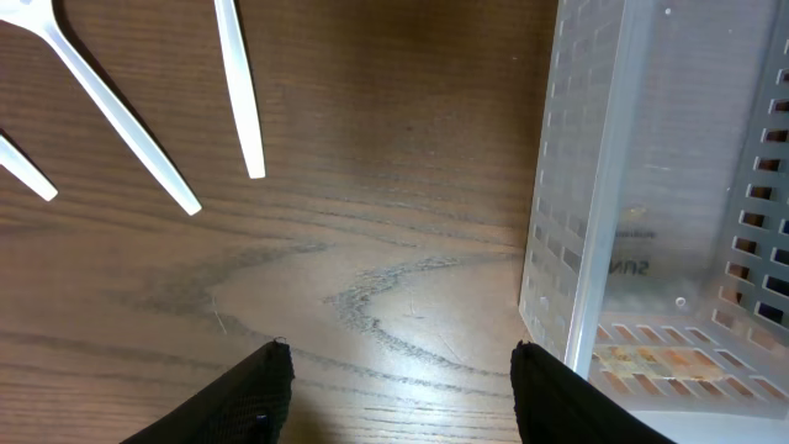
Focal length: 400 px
[INFO] shift to point the gripper at the spoon at (37,22): left by 164 mm, up by 74 mm
[INFO] depth reading for the spoon at (37,22): 181 mm
